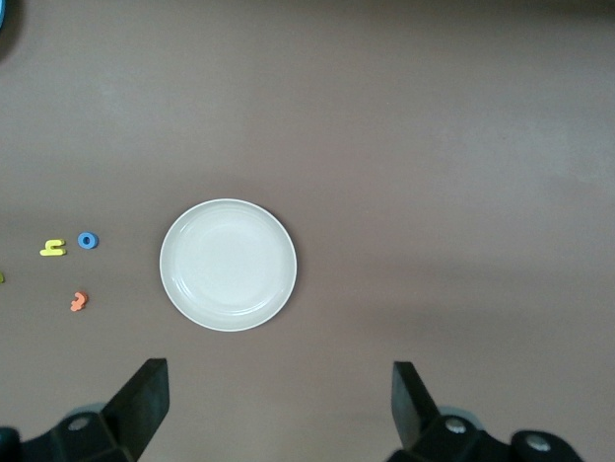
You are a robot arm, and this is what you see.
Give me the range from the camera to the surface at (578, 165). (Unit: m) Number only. 0.560
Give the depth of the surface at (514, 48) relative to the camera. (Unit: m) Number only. 0.534
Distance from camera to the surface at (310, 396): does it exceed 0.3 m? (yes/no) yes
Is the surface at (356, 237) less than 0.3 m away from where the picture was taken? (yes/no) no
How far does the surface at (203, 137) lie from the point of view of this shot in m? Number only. 0.549
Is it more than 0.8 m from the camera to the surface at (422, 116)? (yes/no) no
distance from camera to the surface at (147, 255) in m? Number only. 0.576
